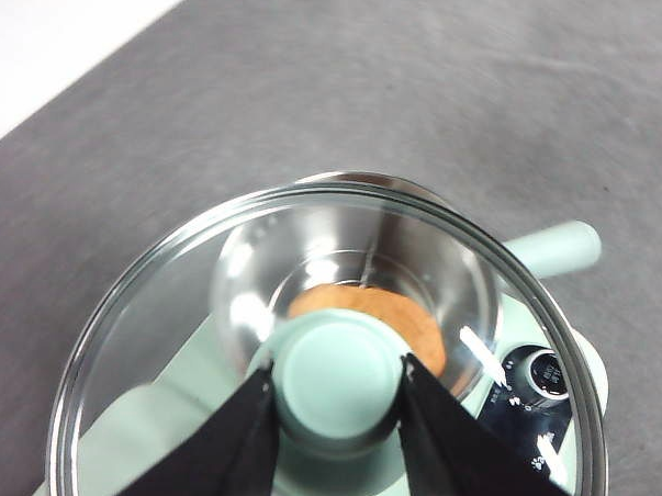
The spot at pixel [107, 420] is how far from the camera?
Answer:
287 millimeters, roughly.
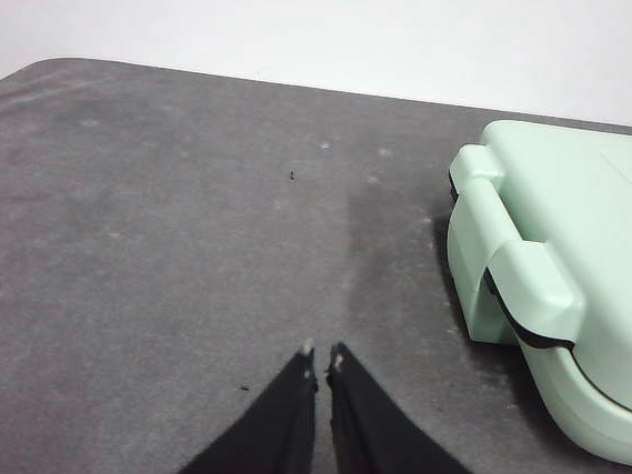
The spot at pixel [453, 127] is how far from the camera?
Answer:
616 millimeters, roughly.
